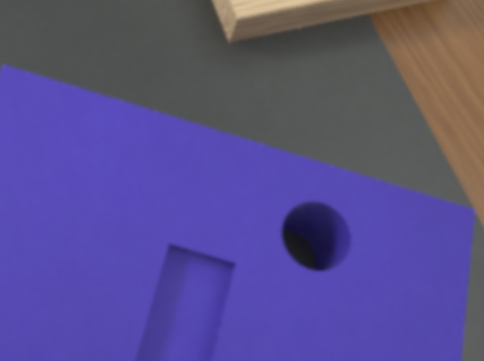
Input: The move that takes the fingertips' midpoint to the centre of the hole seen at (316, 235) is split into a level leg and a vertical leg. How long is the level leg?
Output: 63 mm
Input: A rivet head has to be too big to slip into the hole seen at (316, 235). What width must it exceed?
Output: 20 mm
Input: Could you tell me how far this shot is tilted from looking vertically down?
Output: 25 degrees
